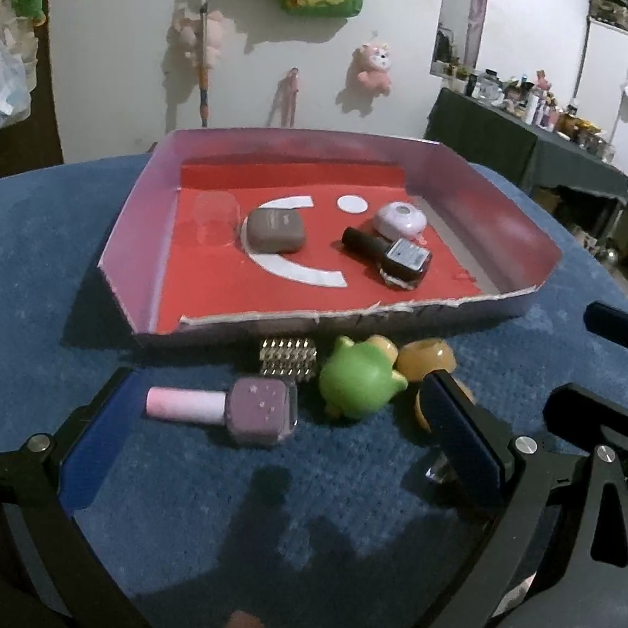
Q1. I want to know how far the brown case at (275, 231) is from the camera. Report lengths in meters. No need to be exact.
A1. The distance between the lens and the brown case at (275, 231) is 0.27 m.

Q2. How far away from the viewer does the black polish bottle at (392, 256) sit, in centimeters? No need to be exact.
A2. The black polish bottle at (392, 256) appears at a camera distance of 25 cm.

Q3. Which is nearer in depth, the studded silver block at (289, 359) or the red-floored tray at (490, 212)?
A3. Measured from the camera, the closer of the studded silver block at (289, 359) and the red-floored tray at (490, 212) is the studded silver block.

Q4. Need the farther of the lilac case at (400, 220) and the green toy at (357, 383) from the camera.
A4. Between the lilac case at (400, 220) and the green toy at (357, 383), the more distant from the lens is the lilac case.

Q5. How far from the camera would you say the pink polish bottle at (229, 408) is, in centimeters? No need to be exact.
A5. The pink polish bottle at (229, 408) is at a depth of 15 cm.

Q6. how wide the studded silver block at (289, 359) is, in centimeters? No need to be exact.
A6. The physical width of the studded silver block at (289, 359) comes out to 2 cm.

